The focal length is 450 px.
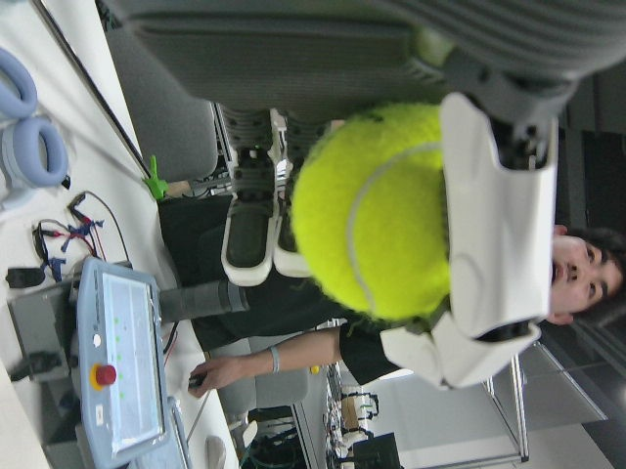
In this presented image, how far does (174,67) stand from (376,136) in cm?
5.1

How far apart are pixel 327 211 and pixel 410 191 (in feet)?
0.078

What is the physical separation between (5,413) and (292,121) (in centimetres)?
52.6

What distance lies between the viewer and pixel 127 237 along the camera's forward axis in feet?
3.021

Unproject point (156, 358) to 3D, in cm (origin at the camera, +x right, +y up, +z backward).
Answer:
(-27.3, -21.7, -77.9)

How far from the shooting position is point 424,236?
0.387 feet

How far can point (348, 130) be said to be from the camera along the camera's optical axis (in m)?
0.121

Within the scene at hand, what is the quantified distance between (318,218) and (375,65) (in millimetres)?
49

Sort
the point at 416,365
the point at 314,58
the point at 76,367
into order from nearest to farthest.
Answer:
the point at 314,58
the point at 416,365
the point at 76,367

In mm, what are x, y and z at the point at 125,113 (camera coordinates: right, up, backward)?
(-426, 268, -1019)

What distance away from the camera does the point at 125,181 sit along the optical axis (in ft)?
3.148

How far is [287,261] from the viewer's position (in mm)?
200

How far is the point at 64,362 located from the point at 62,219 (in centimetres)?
25.0

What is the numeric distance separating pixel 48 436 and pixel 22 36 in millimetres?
610

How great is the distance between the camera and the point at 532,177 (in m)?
0.079

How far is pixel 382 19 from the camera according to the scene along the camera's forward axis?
80 millimetres

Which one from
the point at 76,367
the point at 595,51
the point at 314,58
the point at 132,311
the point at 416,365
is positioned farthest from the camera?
the point at 132,311

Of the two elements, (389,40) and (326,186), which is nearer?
(389,40)

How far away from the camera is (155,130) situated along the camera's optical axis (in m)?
1.184

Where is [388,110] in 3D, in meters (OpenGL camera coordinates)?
(0.018, 0.030, -0.113)

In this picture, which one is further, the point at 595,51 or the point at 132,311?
the point at 132,311

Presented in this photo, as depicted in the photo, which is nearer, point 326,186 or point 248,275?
point 326,186

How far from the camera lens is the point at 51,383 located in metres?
0.619
